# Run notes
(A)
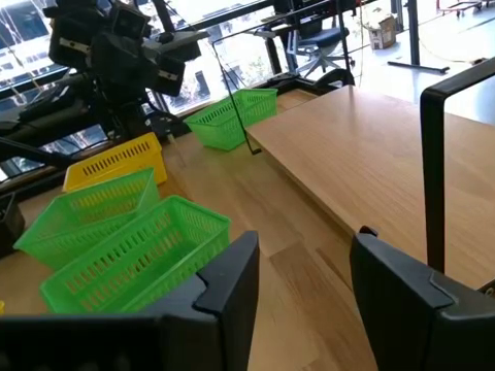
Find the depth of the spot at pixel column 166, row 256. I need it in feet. About 1.2 feet
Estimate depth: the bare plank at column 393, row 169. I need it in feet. About 1.0 feet
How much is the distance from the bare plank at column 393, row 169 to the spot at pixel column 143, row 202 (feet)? About 0.9 feet
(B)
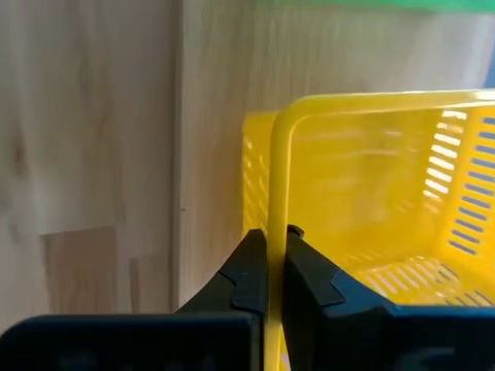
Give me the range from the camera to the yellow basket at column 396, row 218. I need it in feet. About 0.7 feet
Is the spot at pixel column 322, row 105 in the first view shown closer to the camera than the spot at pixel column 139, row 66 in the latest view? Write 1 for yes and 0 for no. 0
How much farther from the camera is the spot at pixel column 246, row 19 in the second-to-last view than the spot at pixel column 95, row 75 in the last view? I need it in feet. 11.2 feet
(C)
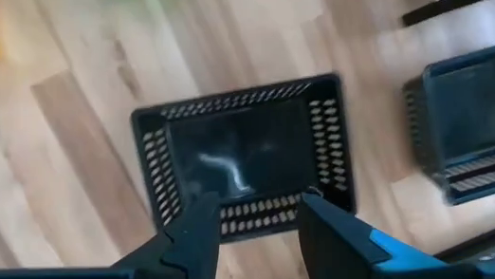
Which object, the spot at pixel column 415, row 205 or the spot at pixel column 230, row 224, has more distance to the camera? The spot at pixel column 415, row 205
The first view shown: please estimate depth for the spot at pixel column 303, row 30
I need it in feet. About 8.8 feet
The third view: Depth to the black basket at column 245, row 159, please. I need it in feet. About 0.9 feet
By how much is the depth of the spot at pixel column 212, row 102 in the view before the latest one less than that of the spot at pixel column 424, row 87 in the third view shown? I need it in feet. 0.2 feet
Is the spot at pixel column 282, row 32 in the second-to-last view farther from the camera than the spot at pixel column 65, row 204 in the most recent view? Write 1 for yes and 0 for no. 0
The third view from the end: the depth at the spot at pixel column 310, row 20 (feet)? About 8.1 feet
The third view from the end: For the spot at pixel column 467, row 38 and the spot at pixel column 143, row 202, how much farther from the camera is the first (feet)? About 9.0 feet
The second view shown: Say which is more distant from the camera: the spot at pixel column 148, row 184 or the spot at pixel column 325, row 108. The spot at pixel column 148, row 184
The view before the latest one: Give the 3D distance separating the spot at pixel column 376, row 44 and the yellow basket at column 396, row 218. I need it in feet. About 0.4 feet
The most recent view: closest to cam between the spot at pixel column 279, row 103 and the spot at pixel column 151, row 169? The spot at pixel column 151, row 169
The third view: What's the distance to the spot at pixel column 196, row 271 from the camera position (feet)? About 0.2 feet
